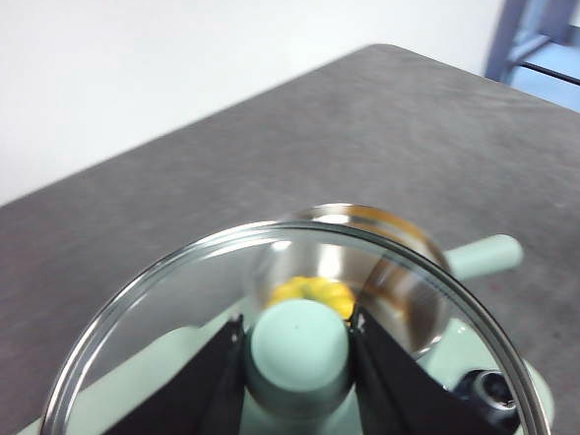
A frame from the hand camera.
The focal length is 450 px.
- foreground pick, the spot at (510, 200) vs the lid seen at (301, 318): The lid seen at (301, 318)
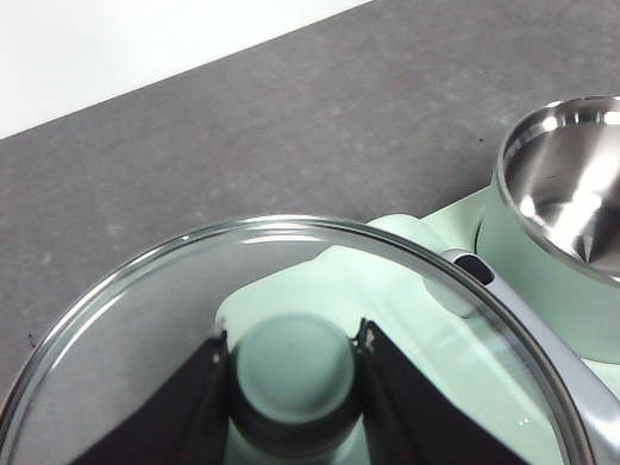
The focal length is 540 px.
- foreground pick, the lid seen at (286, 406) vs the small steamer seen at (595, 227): The lid
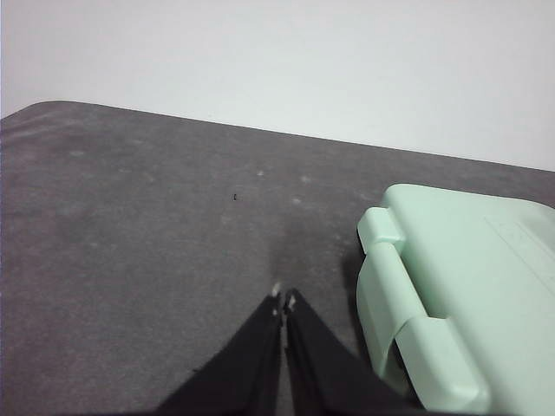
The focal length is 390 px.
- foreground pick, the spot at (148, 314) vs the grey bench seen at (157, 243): The spot at (148, 314)
